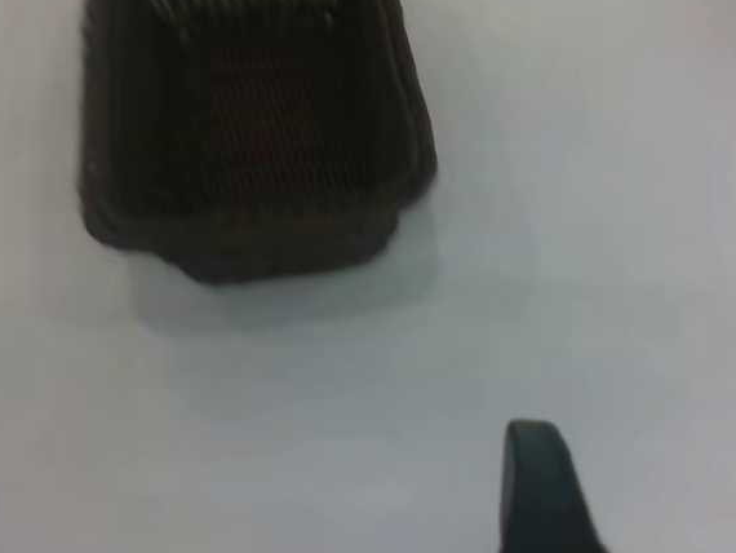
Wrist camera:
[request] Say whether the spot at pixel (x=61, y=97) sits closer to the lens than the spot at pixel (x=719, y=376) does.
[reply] nope
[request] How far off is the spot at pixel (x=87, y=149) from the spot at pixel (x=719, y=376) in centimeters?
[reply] roughly 39.5 cm
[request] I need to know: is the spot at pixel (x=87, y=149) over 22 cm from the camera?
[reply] yep
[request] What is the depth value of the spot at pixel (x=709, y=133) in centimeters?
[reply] roughly 58.6 cm
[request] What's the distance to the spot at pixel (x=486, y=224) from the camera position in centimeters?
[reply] roughly 54.3 cm
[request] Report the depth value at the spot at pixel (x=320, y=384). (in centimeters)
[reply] roughly 48.0 cm
